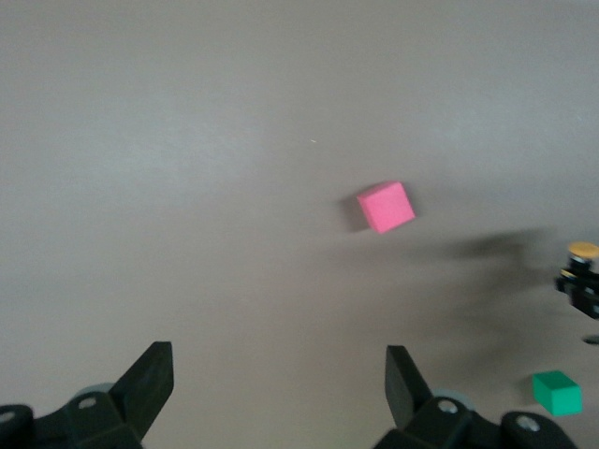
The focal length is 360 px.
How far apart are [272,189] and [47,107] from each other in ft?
1.229

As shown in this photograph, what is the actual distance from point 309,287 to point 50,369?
47.9 cm

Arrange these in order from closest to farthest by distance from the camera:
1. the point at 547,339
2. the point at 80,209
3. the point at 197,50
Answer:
the point at 197,50
the point at 80,209
the point at 547,339

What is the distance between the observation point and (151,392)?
5.10 inches

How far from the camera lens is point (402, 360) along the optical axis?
134 millimetres

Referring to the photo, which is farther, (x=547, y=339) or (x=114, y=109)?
(x=547, y=339)

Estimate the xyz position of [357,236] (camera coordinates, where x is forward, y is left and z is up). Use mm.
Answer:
(607, -91, -13)

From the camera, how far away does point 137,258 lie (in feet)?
1.983

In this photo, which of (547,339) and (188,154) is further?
(547,339)

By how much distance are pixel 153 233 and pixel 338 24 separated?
0.443 metres

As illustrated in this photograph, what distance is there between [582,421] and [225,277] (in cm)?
71.2

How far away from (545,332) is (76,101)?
880mm

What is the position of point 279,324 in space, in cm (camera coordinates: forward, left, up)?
(62.8, 4.0, -16.6)

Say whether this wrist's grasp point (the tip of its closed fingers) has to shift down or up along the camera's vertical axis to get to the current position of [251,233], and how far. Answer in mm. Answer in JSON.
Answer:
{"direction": "up", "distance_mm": 54}

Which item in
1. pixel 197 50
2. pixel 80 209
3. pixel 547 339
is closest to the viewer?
pixel 197 50

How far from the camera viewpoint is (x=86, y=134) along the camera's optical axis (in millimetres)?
571

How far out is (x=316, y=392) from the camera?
2.136 feet

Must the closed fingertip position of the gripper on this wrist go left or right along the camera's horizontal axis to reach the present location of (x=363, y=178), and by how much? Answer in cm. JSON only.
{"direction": "right", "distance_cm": 11.0}

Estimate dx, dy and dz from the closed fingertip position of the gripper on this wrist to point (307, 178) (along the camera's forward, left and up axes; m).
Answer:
(0.425, -0.018, 0.144)

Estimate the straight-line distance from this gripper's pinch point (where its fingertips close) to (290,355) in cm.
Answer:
50.1

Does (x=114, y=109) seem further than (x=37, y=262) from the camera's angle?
No

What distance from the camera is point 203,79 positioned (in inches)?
22.08

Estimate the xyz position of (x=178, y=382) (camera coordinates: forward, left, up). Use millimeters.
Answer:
(642, 221, -274)

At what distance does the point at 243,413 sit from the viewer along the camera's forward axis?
655mm

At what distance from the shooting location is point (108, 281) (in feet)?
2.000

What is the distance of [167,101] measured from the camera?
0.565 meters

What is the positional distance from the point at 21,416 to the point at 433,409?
0.371 feet
